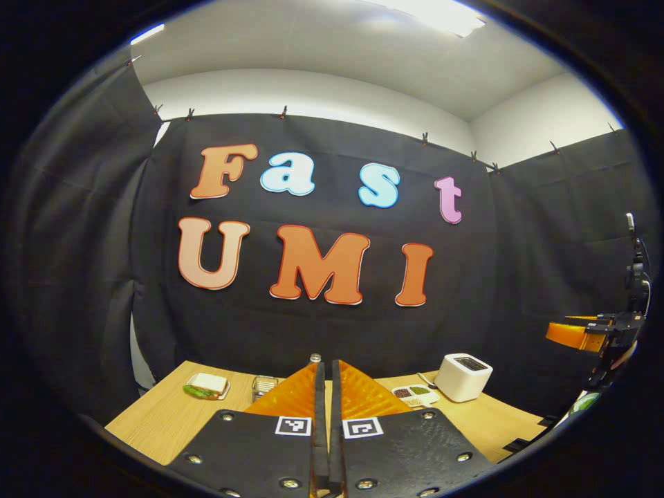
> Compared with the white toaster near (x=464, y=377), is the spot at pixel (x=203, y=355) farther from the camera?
Yes
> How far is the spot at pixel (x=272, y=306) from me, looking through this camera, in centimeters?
Roughly 85 cm
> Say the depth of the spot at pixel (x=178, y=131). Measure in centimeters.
Roughly 83 cm
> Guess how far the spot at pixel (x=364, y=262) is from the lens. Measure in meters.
Roughly 0.90 m
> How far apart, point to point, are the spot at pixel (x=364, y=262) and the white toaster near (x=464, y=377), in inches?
Roughly 25 in
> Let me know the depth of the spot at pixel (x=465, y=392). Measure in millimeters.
Roughly 484 mm
